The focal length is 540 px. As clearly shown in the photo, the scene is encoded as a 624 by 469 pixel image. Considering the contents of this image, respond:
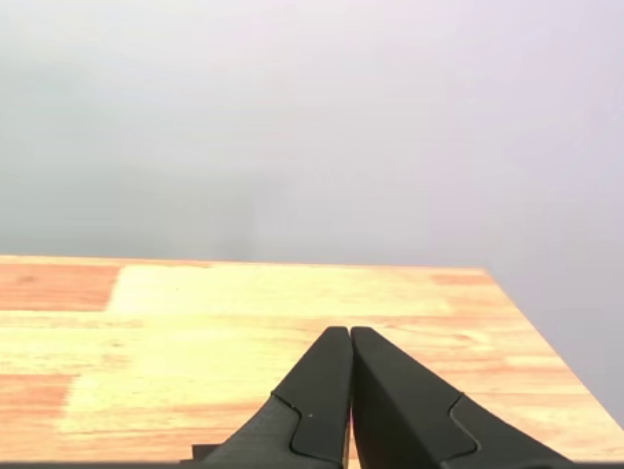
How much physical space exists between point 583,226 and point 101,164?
3.215 feet

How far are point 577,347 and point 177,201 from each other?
0.980 meters

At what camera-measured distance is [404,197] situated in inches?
42.72

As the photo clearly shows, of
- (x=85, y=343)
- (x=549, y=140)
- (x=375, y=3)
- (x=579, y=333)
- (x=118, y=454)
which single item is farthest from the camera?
(x=579, y=333)

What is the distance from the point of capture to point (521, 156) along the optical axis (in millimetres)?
1069

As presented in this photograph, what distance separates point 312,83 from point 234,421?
2.450 ft

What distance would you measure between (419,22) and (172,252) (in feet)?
2.074

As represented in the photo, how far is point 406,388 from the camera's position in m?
0.076

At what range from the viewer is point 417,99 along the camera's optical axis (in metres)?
1.006

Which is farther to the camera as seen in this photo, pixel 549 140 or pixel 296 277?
pixel 549 140

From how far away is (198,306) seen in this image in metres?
0.456

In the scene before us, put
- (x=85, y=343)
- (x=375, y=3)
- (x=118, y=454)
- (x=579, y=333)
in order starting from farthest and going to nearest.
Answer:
(x=579, y=333) → (x=375, y=3) → (x=85, y=343) → (x=118, y=454)

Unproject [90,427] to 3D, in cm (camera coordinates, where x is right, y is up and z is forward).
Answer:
(-13.4, -11.7, 32.2)

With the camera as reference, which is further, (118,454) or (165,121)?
(165,121)

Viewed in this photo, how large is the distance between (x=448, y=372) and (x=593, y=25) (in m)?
0.845

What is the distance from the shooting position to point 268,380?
1.241ft

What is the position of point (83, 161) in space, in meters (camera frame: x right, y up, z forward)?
(-0.419, 0.133, 0.991)

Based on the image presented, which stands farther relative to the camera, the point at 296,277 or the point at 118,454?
the point at 296,277

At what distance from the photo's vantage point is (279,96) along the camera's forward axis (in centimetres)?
98.0

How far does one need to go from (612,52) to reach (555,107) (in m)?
0.133

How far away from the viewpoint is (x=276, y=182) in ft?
3.442

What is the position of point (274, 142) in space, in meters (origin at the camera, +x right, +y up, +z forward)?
(-0.070, 0.171, 1.014)

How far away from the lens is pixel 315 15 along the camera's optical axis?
92.9 cm
